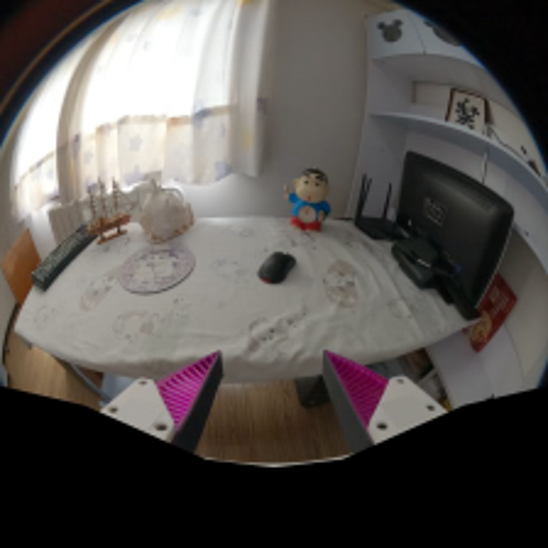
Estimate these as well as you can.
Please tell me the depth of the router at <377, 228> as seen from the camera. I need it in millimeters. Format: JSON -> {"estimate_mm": 788}
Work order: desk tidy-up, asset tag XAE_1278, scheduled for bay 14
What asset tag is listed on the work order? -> XAE_1278
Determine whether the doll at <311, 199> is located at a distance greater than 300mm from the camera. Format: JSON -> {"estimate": true}
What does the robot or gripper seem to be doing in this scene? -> Approaching a table, perhaps to pick something up
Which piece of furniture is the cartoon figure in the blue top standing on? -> The cloth-covered table
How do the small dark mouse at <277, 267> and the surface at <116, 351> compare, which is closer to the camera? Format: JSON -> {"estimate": "surface at <116, 351>"}
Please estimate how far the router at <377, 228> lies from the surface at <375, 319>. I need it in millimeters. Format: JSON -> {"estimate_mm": 483}
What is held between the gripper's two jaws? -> Nothing, they are empty
